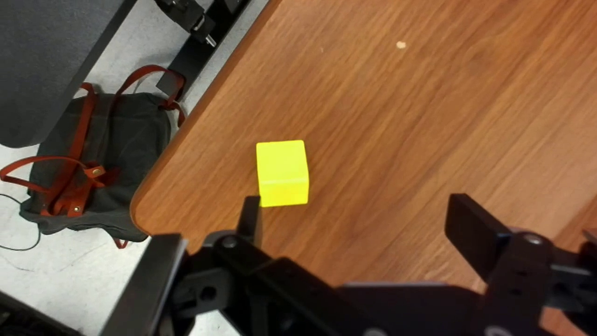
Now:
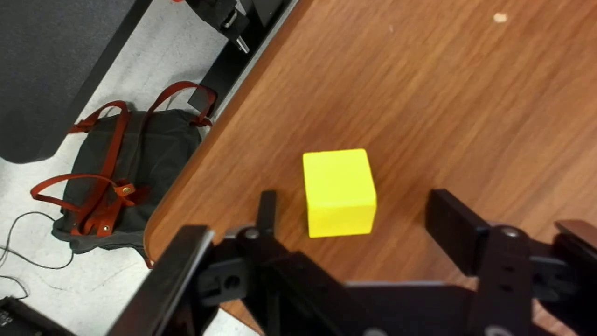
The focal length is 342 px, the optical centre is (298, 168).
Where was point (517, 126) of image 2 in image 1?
[413, 124]
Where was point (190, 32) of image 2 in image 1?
[157, 17]
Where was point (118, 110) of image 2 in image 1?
[85, 92]
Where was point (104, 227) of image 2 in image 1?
[75, 208]
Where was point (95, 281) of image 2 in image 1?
[64, 261]
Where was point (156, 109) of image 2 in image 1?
[123, 92]
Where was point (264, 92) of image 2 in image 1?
[226, 95]
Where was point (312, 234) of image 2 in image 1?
[263, 204]
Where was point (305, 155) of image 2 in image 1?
[258, 144]
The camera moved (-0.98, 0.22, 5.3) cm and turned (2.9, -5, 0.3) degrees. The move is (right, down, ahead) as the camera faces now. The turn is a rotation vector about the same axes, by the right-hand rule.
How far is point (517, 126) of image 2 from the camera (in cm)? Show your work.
Match in image 1: (413, 124)
Lens distortion: small
With the camera's turn undone = (413, 124) rotated by (-2.9, 5, -0.3) degrees = (446, 140)
Parallax in x = 446 - 517 = -71 px
Pixels from centre = 446 - 298 = 148 px
Depth = (focal length · move right - pixels from centre · move ahead) / parallax = (342 · (-0.98) - 148 · 5.3) / (-71) = (-335.16 - 784.4) / (-71) = -1119.56 / (-71) = 15.8 cm
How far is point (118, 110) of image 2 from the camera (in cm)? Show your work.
Match in image 1: (85, 92)
Lens distortion: small
With the camera's turn undone = (85, 92) rotated by (-2.9, 5, -0.3) degrees = (126, 114)
Parallax in x = 126 - 118 = 8 px, too small to triangulate
Depth by eye ≈ 79.4 cm
